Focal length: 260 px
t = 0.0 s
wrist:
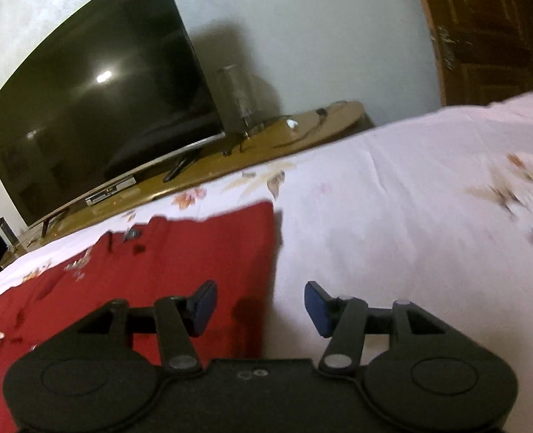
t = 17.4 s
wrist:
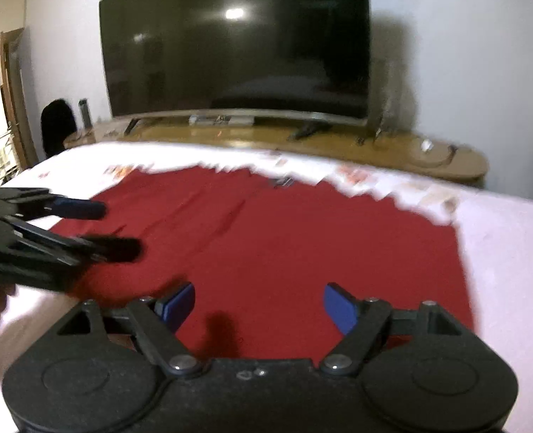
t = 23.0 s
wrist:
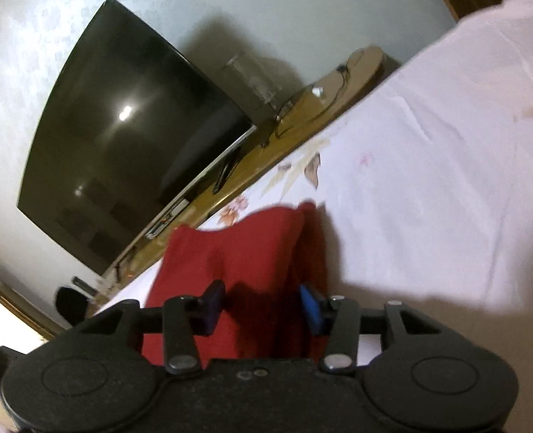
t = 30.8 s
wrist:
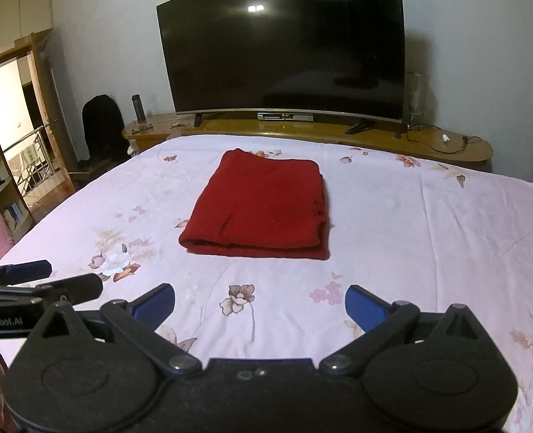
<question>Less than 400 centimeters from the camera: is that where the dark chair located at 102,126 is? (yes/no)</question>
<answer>yes</answer>
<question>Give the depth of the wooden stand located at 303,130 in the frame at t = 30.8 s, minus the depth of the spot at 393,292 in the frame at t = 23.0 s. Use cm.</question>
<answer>94.2 centimeters</answer>
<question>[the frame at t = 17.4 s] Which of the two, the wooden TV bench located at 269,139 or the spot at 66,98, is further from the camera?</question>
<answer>the spot at 66,98</answer>
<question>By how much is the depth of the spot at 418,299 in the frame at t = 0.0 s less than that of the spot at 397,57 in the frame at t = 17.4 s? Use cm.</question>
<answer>62.3 centimeters</answer>
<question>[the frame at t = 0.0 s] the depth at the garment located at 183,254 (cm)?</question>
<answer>about 27.8 centimeters</answer>
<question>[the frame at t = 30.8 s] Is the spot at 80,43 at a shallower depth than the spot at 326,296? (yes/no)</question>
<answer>no</answer>
